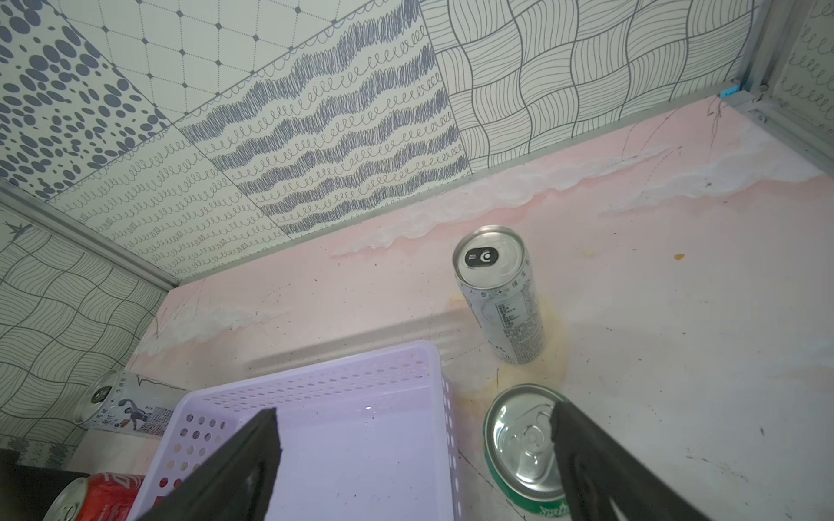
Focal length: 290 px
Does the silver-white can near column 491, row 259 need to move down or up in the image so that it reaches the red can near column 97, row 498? down
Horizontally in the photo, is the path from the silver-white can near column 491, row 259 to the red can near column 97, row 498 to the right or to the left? left
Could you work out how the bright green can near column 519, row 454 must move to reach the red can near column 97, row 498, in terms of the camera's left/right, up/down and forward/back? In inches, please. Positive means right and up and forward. (-15.0, -4.8, 5.0)
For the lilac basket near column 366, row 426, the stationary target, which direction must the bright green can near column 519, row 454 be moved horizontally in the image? left
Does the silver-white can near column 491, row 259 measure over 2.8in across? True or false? false
